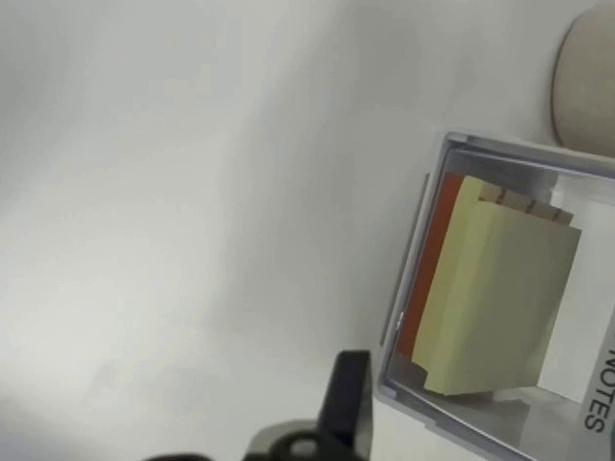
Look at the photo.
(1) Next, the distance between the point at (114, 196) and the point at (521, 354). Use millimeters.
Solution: 186 millimeters
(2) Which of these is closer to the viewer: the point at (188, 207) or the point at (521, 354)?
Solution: the point at (188, 207)
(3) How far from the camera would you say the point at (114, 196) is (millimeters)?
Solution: 201 millimeters
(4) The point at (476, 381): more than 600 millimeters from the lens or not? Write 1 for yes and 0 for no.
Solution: 0
